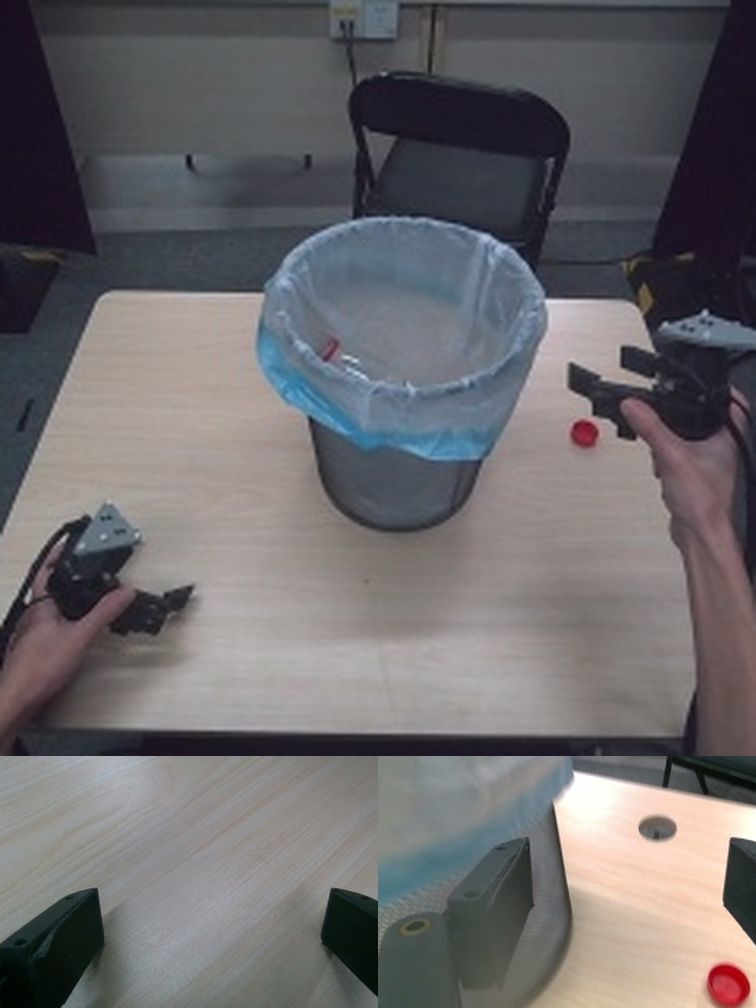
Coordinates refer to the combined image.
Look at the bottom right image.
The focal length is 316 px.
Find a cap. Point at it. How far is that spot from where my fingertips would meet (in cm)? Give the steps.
Where the fingertips would meet: pixel (626, 856), depth ≈ 11.2 cm
Cap: pixel (729, 985), depth ≈ 26.3 cm
Ahead = object depth - fingertip depth = 26.3 - 11.2 = 15.1 cm
Right of the fingertips ≈ 9.8 cm
Down from the fingertips ≈ 11.7 cm
Distance = √(ahead² + right² + down²) = √(15.1² + 9.8² + 11.7²) = 21.5 cm
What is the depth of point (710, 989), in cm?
25.7
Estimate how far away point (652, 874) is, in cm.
36.2
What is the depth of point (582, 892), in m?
0.35
